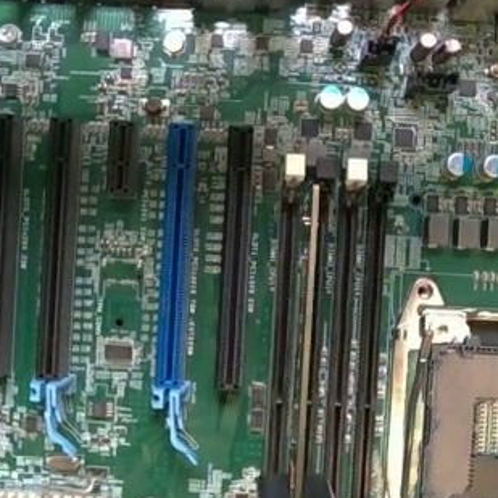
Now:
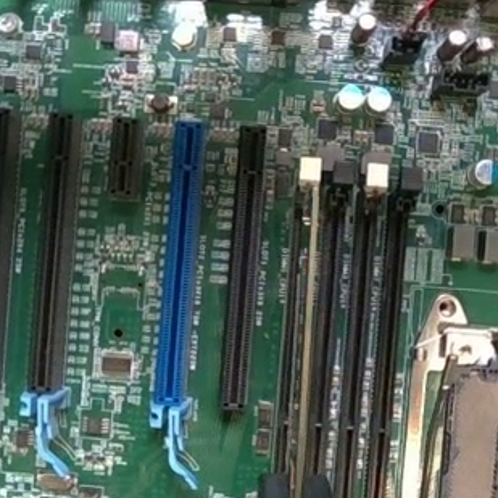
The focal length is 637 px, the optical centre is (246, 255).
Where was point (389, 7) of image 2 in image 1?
[364, 13]
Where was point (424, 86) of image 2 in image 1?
[399, 85]
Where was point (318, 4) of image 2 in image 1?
[298, 10]
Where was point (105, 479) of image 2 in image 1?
[110, 459]
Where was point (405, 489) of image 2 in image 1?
[390, 460]
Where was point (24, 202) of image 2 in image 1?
[28, 202]
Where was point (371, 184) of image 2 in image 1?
[352, 178]
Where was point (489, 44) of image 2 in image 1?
[457, 45]
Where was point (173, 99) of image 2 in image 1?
[165, 102]
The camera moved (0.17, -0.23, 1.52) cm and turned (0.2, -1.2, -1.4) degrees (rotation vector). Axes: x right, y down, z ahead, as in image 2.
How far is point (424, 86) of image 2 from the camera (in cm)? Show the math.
In image 1: (399, 85)
Lens distortion: small
With the camera's turn undone = (399, 85) rotated by (-0.2, 1.2, 1.4) degrees = (417, 90)
Shift in x = 417 - 424 = -7 px, too small to triangulate
Depth ≈ 21.0 cm
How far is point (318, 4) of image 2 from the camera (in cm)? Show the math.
In image 1: (298, 10)
Lens distortion: small
With the camera's turn undone = (298, 10) rotated by (-0.2, 1.2, 1.4) degrees = (317, 14)
Shift in y = 14 - 4 = 10 px
Pixels from centre = 14 - 255 = -241 px
Depth = (focal length × move down - pixels from centre × move ahead) / shift = (637 × (-0.23) - (-241) × 1.52) / 10 = (-146.51 - (-366.32)) / 10 = 219.81 / 10 = 22.0 cm
